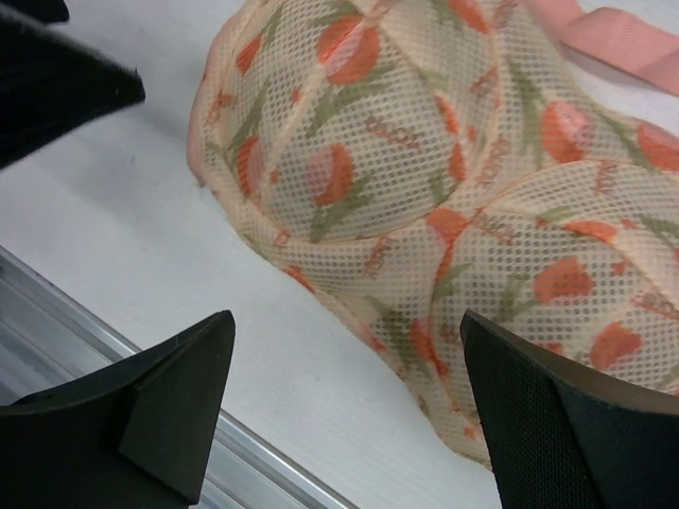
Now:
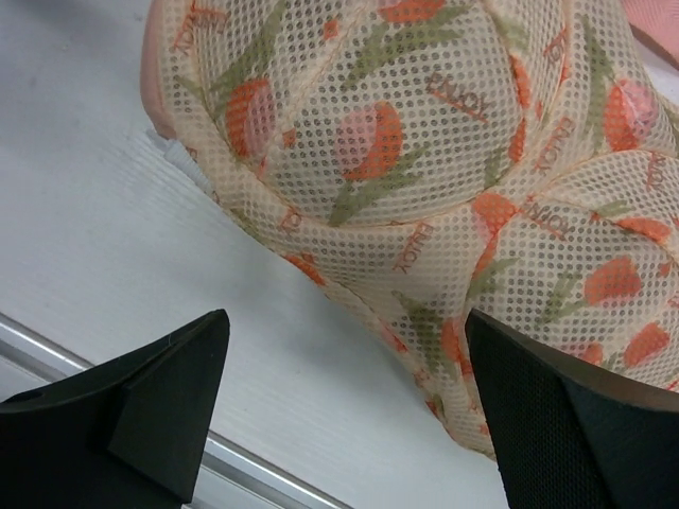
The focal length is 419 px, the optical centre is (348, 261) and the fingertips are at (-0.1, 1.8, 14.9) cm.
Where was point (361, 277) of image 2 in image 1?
[338, 284]
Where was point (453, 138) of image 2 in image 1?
[394, 164]
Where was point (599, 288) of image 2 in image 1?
[549, 288]
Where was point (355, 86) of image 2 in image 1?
[315, 133]
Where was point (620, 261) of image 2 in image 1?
[566, 261]
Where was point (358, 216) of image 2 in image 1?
[330, 233]
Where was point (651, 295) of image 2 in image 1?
[608, 294]
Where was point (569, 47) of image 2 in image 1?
[498, 81]
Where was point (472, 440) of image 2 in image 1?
[460, 444]
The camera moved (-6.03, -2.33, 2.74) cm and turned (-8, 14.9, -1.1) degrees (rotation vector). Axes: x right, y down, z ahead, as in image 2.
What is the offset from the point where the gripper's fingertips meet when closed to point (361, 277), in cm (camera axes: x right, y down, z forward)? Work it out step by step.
Match in image 1: (338, 284)
Lens distortion: small
With the camera's turn undone = (338, 284) rotated by (8, -14.9, 1.1) degrees = (226, 223)
Parallax in x = 226 - 361 = -135 px
Pixels from centre = 226 - 348 = -122 px
Depth = (focal length × move right - pixels from centre × move ahead) / parallax = (419 × (-6.03) - (-122) × 2.74) / (-135) = (-2526.57 - (-334.28)) / (-135) = -2192.29 / (-135) = 16.2 cm
Right of the camera = (x - centre x) × depth / focal length = (361 - 348) × 16.2 / 419 = 0.5 cm
Down from the camera = (y - centre y) × depth / focal length = (277 - 261) × 16.2 / 419 = 0.6 cm
From the fingertips = (right, down, depth) - fingertips = (0.5, 0.6, 16.2) - (-0.1, 1.8, 14.9) = (0.6, -1.2, 1.3) cm
Between the fingers? no
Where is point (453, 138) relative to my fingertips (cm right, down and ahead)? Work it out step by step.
Match in image 1: (394, 164)
Lens distortion: small
With the camera's turn undone = (394, 164) rotated by (8, -14.9, 1.1) degrees = (286, 99)
Parallax in x = 286 - 453 = -167 px
Pixels from centre = 286 - 348 = -62 px
Depth = (focal length × move right - pixels from centre × move ahead) / parallax = (419 × (-6.03) - (-62) × 2.74) / (-167) = (-2526.57 - (-169.88)) / (-167) = -2356.69 / (-167) = 14.1 cm
Right of the camera = (x - centre x) × depth / focal length = (453 - 348) × 14.1 / 419 = 3.5 cm
Down from the camera = (y - centre y) × depth / focal length = (138 - 261) × 14.1 / 419 = -4.1 cm
From the fingertips = (right, down, depth) - fingertips = (3.5, -4.1, 14.1) - (-0.1, 1.8, 14.9) = (3.6, -5.9, -0.8) cm
Between the fingers? no
